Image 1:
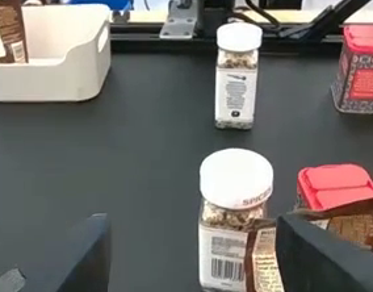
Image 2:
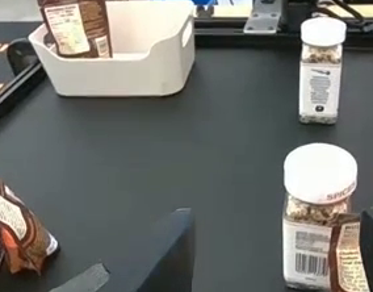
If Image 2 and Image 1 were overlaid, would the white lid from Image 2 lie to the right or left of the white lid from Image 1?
Right.

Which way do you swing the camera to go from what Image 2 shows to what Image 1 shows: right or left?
Right.

